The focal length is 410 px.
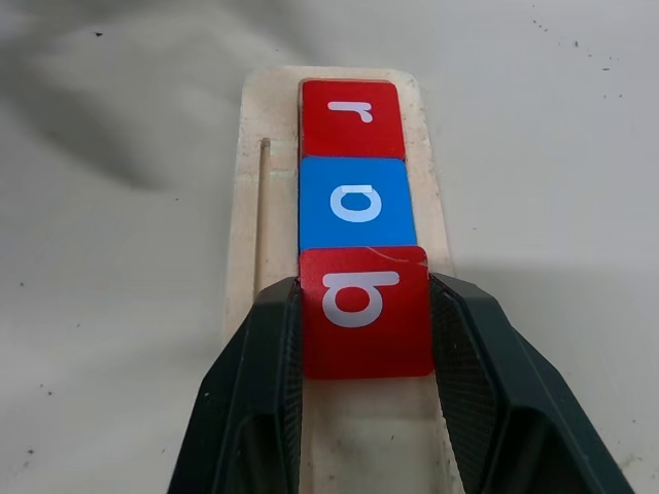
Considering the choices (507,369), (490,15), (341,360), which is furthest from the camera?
(490,15)

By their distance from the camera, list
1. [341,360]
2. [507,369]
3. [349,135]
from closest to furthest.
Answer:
[507,369] < [341,360] < [349,135]

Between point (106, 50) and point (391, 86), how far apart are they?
10.5cm

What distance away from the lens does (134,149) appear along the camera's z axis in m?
0.130

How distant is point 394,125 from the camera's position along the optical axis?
0.424 ft

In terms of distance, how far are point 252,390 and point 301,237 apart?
5.4 cm

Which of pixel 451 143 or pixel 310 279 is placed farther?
pixel 451 143

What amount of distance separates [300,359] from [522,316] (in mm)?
66

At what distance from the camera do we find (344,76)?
0.146m

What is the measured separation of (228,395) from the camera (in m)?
0.062

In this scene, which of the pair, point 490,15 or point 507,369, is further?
point 490,15

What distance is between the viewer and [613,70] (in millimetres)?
160

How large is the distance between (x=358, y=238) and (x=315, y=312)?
0.091ft

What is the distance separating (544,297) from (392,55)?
0.338 feet

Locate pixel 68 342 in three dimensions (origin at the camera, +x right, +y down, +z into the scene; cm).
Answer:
(-6.5, 2.4, 10.3)

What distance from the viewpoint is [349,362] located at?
89 mm

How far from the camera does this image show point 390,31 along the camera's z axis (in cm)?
16.0

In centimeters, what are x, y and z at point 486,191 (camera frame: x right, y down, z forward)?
(5.2, -1.8, 13.0)

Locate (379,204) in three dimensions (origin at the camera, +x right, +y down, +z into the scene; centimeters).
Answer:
(1.6, -1.2, 11.5)

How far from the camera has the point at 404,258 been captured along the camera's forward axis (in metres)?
0.094

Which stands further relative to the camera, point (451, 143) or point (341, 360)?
point (451, 143)

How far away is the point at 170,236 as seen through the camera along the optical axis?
0.385 feet

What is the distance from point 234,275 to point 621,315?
11.0 cm
